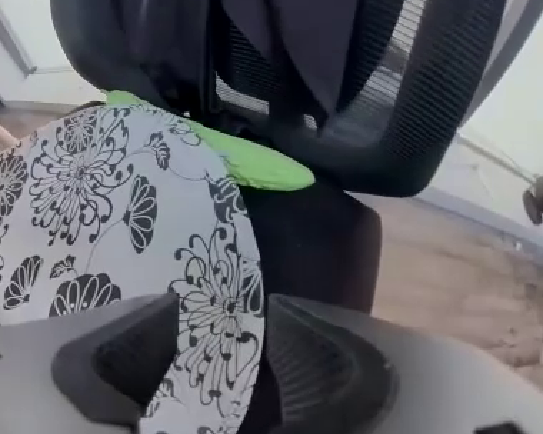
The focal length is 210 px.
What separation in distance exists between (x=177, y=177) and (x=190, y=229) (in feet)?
0.144

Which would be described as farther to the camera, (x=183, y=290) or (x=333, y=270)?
(x=333, y=270)

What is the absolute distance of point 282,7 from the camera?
0.298ft

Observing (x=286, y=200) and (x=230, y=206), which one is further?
(x=286, y=200)

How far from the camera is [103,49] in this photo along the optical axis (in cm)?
15.6

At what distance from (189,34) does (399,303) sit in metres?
0.829

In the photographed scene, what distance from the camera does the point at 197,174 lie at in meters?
0.157

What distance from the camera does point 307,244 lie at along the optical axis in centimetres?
18.1

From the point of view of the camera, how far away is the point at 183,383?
0.386 ft

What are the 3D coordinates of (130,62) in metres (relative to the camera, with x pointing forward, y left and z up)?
(0.166, 0.147, 0.170)

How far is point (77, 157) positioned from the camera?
0.171m

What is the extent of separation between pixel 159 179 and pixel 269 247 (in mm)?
107

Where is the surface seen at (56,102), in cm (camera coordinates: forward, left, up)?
(67.9, 111.3, 59.5)

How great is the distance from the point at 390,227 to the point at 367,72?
29.46 inches

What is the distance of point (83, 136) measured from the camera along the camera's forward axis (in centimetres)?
17.3

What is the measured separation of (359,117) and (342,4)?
0.072 meters

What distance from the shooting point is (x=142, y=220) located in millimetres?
159

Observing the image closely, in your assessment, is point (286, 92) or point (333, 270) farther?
point (333, 270)

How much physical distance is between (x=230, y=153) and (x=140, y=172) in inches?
3.28

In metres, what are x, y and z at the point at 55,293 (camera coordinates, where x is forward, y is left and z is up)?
(0.128, 0.183, -0.076)

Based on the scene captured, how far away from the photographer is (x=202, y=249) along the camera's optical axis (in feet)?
0.494
